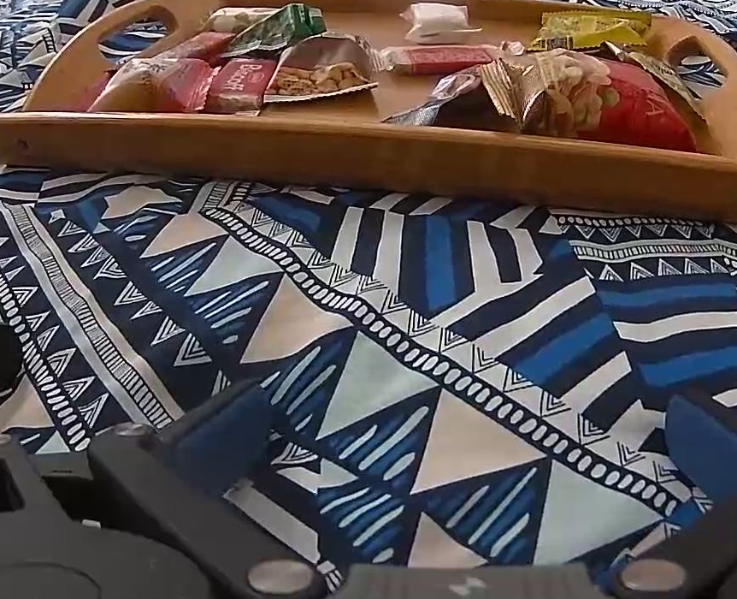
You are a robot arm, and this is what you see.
> Tell me how far into the scene pixel column 26, row 580 sits, measured from the camera. Report lengths in centimetres. Number only.
5.5
> Along the viewing direction, how far away is pixel column 53, row 408? Report lengths in centimetres. Number only.
15.8
> Depth estimate for pixel column 730, row 126, please. Report lengths in centimetres. Number only.
23.7
> Can you tell how far pixel column 720, row 422 is from the camera? Report lengths in centimetres. Number only.
9.6
> Say whether pixel column 20, row 354 sits closer to the lens than pixel column 117, row 252 does.
Yep.
